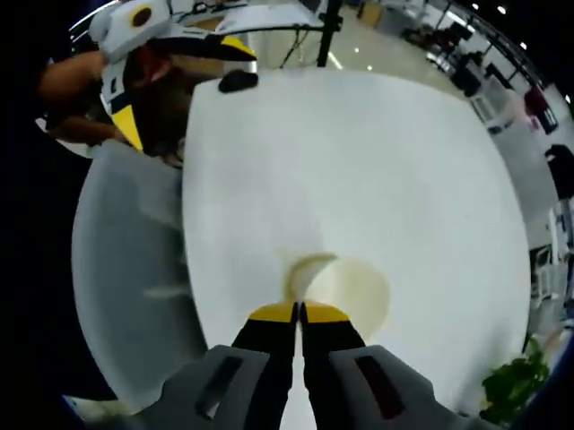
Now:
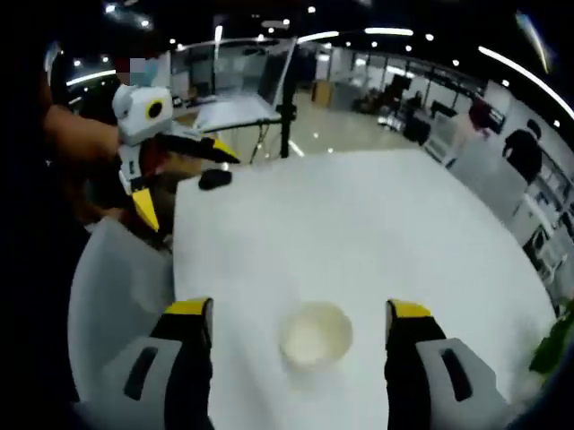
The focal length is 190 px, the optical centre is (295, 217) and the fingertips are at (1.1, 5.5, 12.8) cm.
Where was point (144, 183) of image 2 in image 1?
[128, 99]
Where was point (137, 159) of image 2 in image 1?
[121, 75]
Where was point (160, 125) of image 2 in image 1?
[150, 31]
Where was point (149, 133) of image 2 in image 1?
[137, 42]
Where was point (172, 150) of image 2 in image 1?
[173, 52]
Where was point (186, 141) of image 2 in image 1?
[188, 41]
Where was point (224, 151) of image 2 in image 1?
[239, 49]
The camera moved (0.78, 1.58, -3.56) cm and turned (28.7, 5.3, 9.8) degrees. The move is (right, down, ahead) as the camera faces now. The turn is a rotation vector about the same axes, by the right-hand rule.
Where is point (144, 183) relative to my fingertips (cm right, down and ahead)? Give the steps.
In image 1: (128, 99)
Lens distortion: too large to triangulate
Depth ≈ 16.0 cm
Right of the camera ≈ -16.8 cm
Down from the camera ≈ -3.9 cm
Offset = (right, down, depth) − fingertips = (-16.8, -3.9, 16.0) − (1.1, 5.5, 12.8) = (-17.9, -9.4, 3.2) cm
Would closing now pinch that exact spot? no
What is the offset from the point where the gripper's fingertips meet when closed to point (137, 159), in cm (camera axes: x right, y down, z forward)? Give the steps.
In image 1: (121, 75)
Lens distortion: too large to triangulate
Depth ≈ 16.6 cm
Right of the camera ≈ -19.5 cm
Down from the camera ≈ -7.2 cm
Offset = (right, down, depth) − fingertips = (-19.5, -7.2, 16.6) − (1.1, 5.5, 12.8) = (-20.6, -12.7, 3.8) cm
Would closing now pinch that exact spot? no
